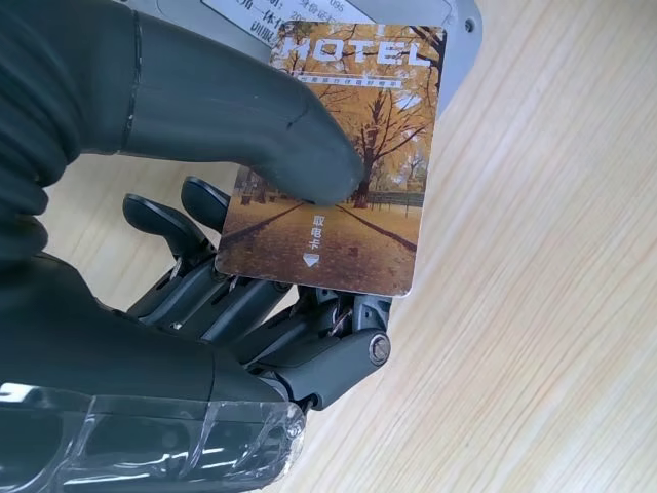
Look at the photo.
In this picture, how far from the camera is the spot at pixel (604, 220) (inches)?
Its depth is about 9.4 inches.
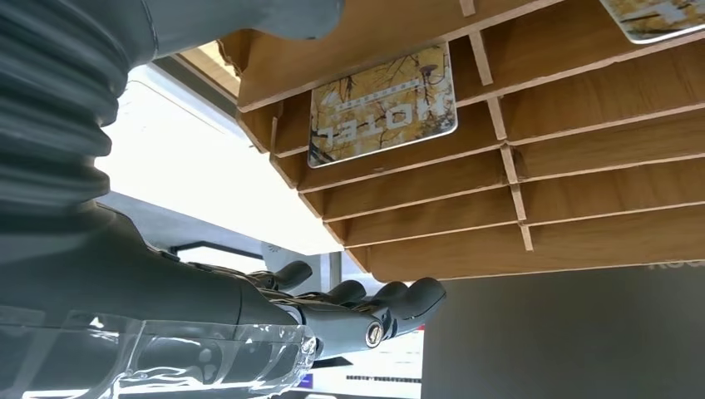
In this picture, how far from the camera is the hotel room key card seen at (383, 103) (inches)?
Its depth is about 4.7 inches.
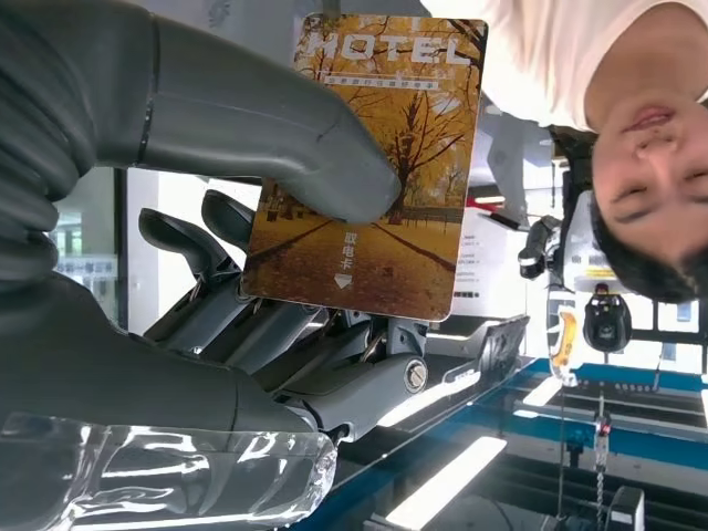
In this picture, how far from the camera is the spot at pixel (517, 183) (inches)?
Its depth is about 127.8 inches.
